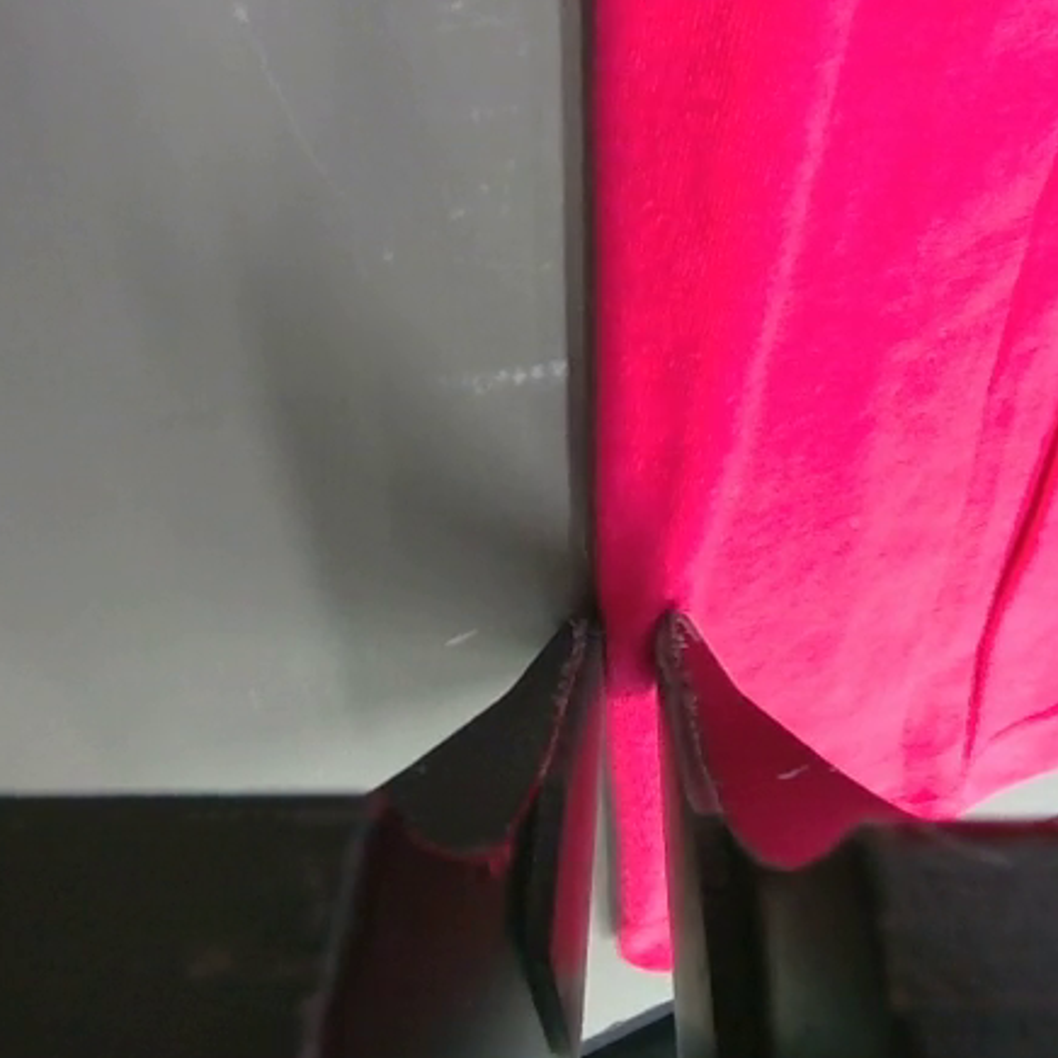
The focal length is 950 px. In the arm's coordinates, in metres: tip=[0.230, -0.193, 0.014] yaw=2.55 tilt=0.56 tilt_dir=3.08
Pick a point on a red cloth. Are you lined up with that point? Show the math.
Red cloth: pixel (923, 345)
Going straight down, the gripper lands at: (625, 635)
Offset right in the picture ≈ 0.051 m
Offset up in the picture ≈ 0.038 m
Picture right, in the arm's axes = (cos(yaw), sin(yaw)) = (cos(2.55), sin(2.55)) = (-0.830, 0.558)
Picture up, in the arm's axes = (-sin(yaw), cos(yaw)) = (-0.558, -0.830)
Move = offset right × picture right + offset up × picture up = 0.051 × (-0.830, 0.558) + 0.038 × (-0.558, -0.830) = (-0.064, -0.003) m
Target = tip + move = (0.230, -0.193) + (-0.064, -0.003) = (0.166, -0.196) m
Distance to move = √((-0.064)² + (-0.003)²) = 0.064 m
Lined up (within 0.02 m)? 0.064 ≥ 0.02, so no
